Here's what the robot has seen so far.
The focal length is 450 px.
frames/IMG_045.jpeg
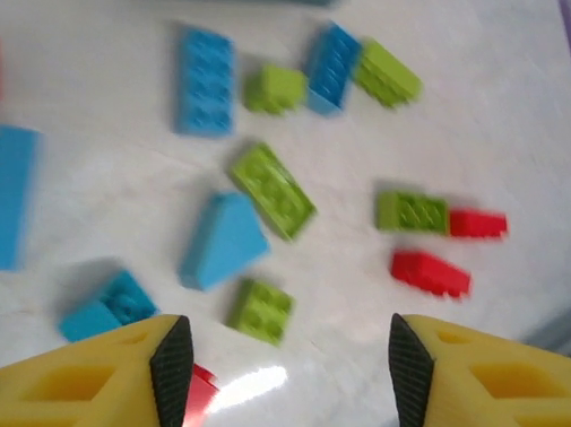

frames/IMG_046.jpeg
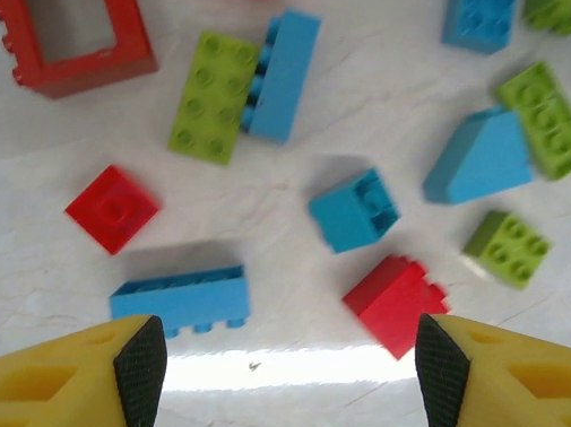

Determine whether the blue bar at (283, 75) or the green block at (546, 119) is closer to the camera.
blue bar

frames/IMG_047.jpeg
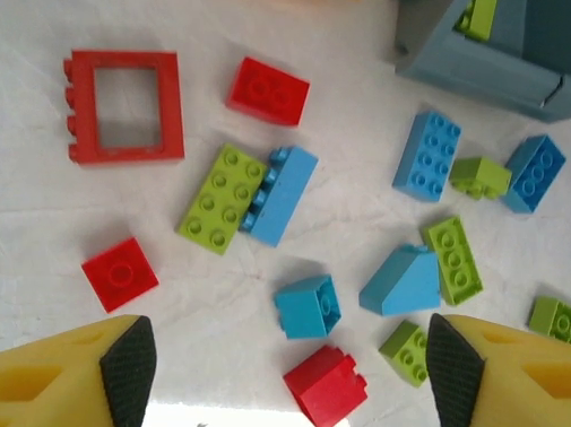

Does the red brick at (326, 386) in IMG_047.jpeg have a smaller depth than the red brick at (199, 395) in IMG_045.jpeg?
No

